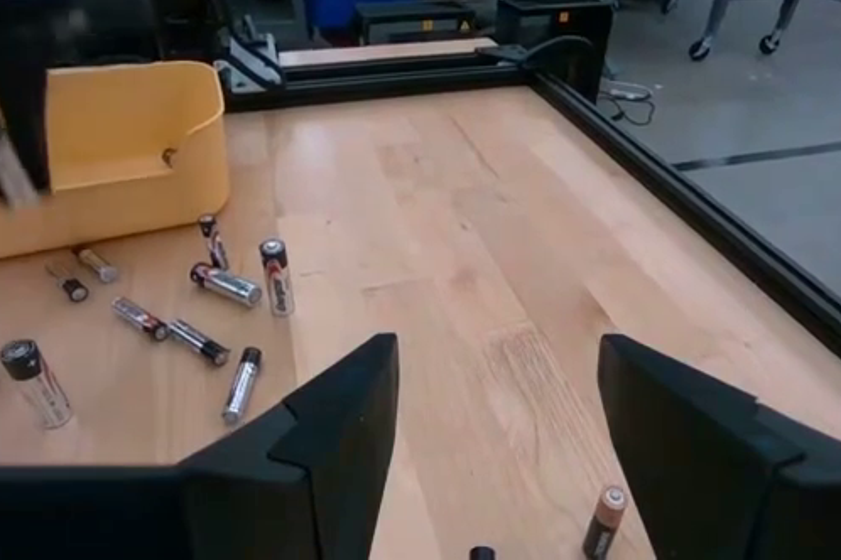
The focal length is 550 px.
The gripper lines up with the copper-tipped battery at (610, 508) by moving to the right.
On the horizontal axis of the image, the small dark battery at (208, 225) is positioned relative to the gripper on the left.
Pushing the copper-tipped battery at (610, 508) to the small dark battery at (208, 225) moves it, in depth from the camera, farther
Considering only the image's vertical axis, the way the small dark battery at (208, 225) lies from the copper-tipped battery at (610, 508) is up.
